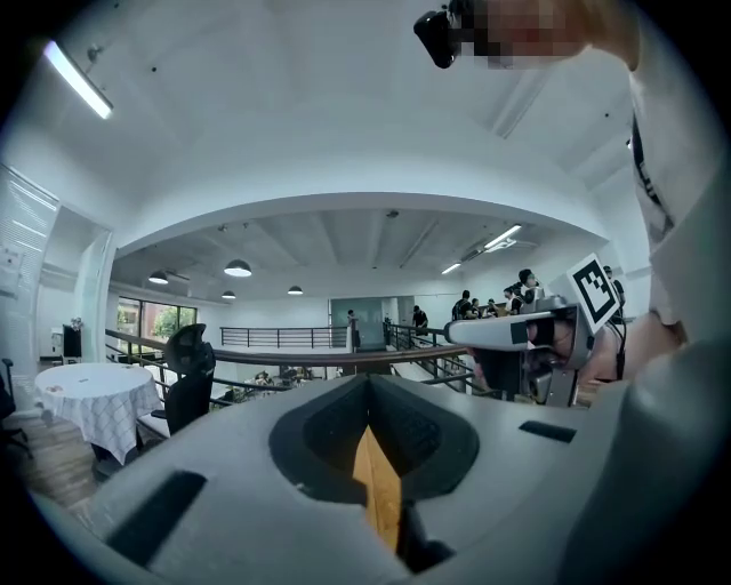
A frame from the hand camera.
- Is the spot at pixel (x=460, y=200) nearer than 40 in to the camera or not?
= Nope.
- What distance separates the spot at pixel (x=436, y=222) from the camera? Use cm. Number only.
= 400.8
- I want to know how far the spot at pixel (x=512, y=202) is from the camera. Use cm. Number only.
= 127.1
